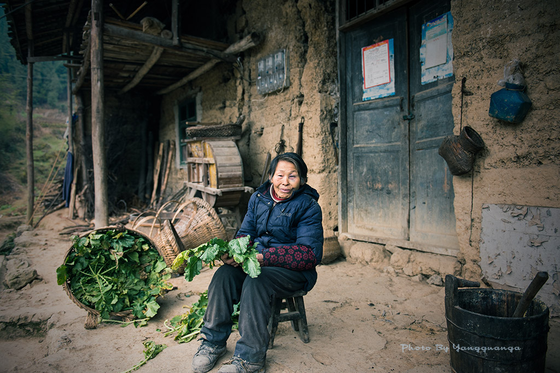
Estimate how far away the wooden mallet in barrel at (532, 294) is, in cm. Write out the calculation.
Opposite edges: (545, 271), (514, 317)
Real size ≈ 26.9 cm
Apparent size = √((545 - 514)² + (317 - 271)²) = 55 px
Focal length ≈ 330 px
Depth = focal length × real size / apparent size = 330 × 26.9 / 55 = 161.4 cm
